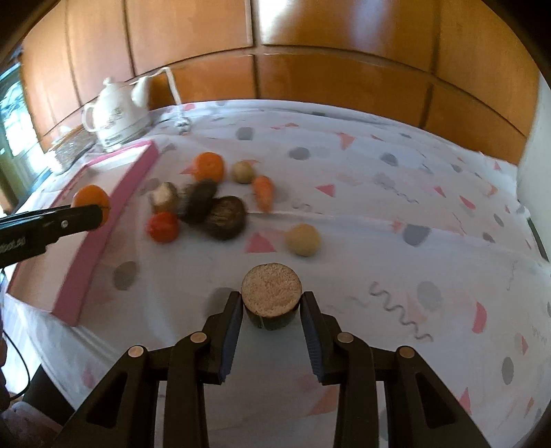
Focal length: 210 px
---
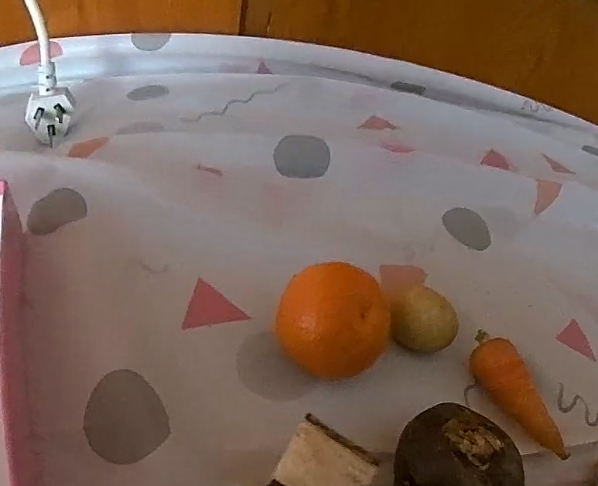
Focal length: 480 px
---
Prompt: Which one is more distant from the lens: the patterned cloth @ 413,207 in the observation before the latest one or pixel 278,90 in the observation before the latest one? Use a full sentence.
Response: Between the patterned cloth @ 413,207 in the observation before the latest one and pixel 278,90 in the observation before the latest one, the greater distance from the camera belongs to pixel 278,90 in the observation before the latest one.

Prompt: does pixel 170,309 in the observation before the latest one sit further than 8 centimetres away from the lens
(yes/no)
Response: yes

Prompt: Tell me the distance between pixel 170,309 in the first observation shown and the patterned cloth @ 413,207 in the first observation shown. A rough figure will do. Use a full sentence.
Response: The distance from pixel 170,309 in the first observation shown to the patterned cloth @ 413,207 in the first observation shown is 27 centimetres.

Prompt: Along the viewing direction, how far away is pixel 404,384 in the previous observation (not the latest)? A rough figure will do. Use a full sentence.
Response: As far as I can tell, pixel 404,384 in the previous observation (not the latest) is 5 centimetres from the camera.

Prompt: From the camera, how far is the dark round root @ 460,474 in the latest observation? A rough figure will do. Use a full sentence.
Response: In camera coordinates, the dark round root @ 460,474 in the latest observation has a depth of 12 centimetres.

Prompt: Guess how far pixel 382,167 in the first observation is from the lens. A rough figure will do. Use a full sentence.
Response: Pixel 382,167 in the first observation sits 26 centimetres from the camera.

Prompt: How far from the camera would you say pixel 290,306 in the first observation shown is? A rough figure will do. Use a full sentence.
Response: Pixel 290,306 in the first observation shown is at a depth of 11 centimetres.

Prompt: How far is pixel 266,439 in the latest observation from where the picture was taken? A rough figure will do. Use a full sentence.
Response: Pixel 266,439 in the latest observation appears at a camera distance of 14 centimetres.

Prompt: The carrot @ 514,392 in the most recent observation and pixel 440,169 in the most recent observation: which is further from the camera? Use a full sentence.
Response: From the camera's viewpoint, the farther of the carrot @ 514,392 in the most recent observation and pixel 440,169 in the most recent observation is pixel 440,169 in the most recent observation.

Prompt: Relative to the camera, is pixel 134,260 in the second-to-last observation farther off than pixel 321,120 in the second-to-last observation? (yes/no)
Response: no

